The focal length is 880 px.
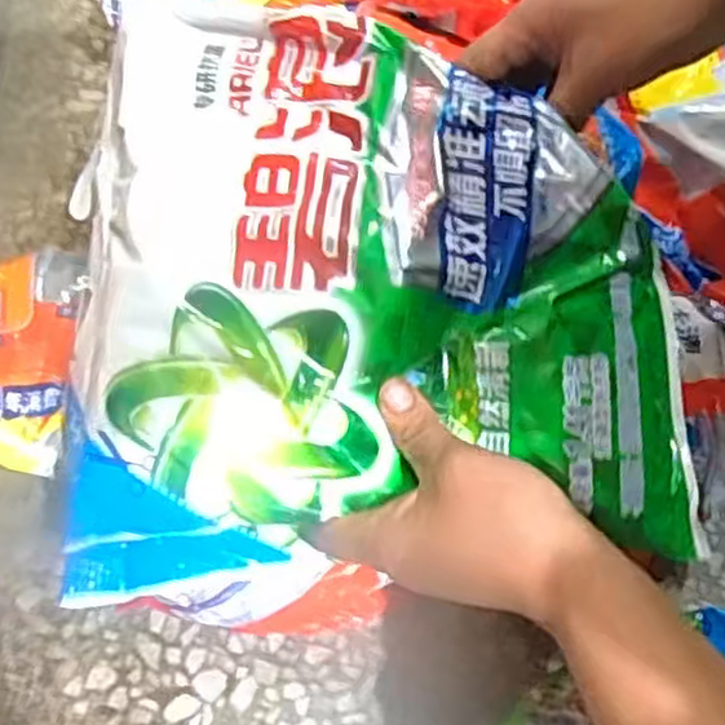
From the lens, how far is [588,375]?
0.358m

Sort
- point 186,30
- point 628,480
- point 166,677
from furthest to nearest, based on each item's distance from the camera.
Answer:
1. point 166,677
2. point 186,30
3. point 628,480

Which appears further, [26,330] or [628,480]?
[26,330]

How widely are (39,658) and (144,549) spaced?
5.78 inches

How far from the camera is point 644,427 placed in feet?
1.177

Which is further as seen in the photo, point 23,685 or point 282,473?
point 23,685

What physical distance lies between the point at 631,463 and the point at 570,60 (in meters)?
0.168

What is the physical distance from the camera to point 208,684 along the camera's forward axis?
46.3 cm

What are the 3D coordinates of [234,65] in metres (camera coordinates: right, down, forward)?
(-0.058, -0.136, 0.408)

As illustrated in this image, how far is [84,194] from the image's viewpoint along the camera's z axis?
0.429 meters

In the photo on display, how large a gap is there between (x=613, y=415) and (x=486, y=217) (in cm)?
9.8

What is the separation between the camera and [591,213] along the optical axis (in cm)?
36.2

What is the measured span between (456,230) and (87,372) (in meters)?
0.170

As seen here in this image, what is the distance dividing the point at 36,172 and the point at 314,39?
0.881 ft

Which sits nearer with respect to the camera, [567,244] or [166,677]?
[567,244]

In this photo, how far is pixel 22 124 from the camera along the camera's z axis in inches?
23.96

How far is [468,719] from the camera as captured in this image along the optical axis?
45.8 centimetres

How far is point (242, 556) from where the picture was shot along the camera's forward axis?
1.255 feet

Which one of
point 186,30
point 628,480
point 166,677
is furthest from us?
point 166,677

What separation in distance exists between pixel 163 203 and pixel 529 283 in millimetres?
157

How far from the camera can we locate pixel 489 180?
0.366 meters

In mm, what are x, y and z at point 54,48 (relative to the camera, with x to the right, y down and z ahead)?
(-215, -220, 633)

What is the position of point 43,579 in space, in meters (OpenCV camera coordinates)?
(-0.169, 0.115, 0.483)
